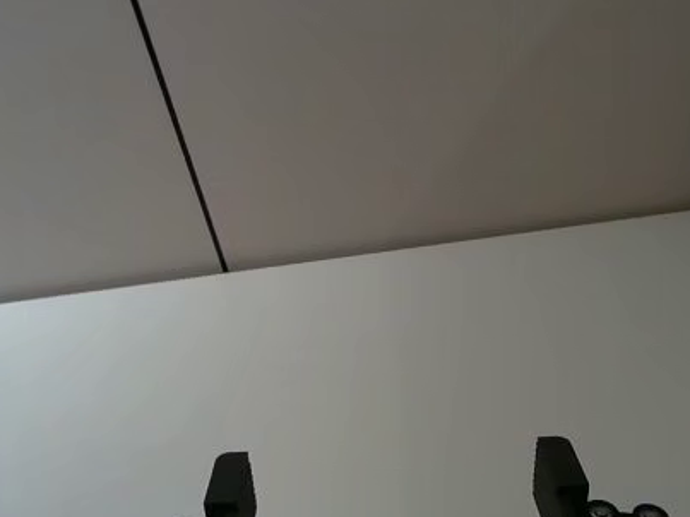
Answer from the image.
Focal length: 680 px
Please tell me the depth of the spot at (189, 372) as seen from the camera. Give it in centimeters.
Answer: 47.6 centimeters
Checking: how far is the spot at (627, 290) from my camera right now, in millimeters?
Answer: 478 millimeters
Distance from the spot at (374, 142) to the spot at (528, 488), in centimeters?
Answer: 26.4 centimeters
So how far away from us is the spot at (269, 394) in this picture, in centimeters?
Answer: 45.0 centimeters
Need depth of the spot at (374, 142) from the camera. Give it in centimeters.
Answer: 50.0 centimeters
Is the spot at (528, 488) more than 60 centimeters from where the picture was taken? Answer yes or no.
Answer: No
